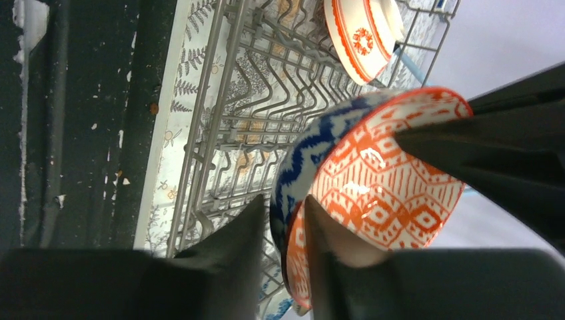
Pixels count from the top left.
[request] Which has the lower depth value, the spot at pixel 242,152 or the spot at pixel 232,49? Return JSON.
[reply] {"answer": "spot at pixel 232,49"}
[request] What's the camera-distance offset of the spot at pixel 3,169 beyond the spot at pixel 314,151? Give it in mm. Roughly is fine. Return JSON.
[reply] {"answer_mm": 54}
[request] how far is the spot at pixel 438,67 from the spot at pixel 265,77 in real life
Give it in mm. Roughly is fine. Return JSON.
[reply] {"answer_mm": 620}
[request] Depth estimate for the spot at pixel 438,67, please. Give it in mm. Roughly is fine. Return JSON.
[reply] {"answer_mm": 747}
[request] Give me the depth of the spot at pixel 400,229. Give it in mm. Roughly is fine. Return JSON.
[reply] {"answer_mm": 178}
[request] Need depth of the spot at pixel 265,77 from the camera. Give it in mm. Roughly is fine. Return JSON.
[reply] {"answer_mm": 321}
